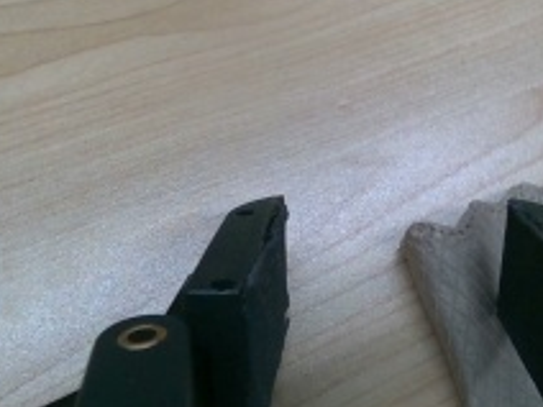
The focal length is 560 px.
- In this picture, how far from the camera is the spot at (144, 280)?
1. 4.4 inches
2. 2.6 inches
- 1
- Given 2.2 inches, is the spot at (341, 147) nearer the camera than that?
1. No
2. Yes
- 1
- Which is at less depth: the spot at (231, 372) or the spot at (454, 400)?
1. the spot at (454, 400)
2. the spot at (231, 372)
- 2
- Which object lies further away from the lens, the spot at (267, 382) or the spot at (62, 170)?
1. the spot at (267, 382)
2. the spot at (62, 170)
- 2
